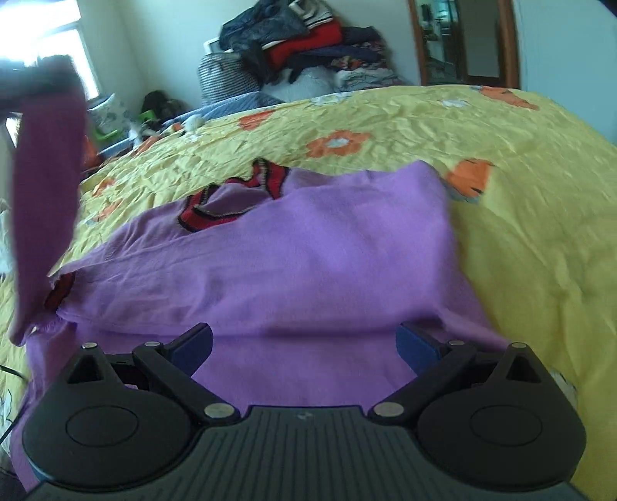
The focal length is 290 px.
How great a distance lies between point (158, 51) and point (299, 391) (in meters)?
3.207

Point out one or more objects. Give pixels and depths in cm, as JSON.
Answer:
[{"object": "yellow flowered bedspread", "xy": [520, 216], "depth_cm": 19.2}, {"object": "small purple sweater", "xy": [309, 262], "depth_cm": 21.1}]

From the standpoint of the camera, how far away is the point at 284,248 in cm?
23.1

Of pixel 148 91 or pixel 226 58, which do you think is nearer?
pixel 226 58

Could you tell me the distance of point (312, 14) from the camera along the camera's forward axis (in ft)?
4.608

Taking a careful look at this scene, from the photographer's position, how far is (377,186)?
252 mm

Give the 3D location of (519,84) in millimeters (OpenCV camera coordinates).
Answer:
(996, -818, 875)

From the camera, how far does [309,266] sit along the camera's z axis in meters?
0.208

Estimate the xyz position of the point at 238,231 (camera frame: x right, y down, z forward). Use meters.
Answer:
(-0.064, -0.026, 0.267)

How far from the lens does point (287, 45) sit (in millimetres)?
1513

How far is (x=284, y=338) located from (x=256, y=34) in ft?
6.756

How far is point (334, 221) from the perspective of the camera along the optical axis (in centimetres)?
22.3

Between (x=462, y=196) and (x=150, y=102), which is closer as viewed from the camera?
(x=462, y=196)

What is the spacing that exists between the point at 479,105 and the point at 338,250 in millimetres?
450

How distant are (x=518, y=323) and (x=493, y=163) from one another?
20.3 cm

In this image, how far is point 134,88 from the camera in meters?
2.170

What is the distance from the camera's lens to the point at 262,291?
20.4cm

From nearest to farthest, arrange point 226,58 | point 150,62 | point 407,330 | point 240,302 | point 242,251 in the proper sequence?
point 407,330 < point 240,302 < point 242,251 < point 226,58 < point 150,62
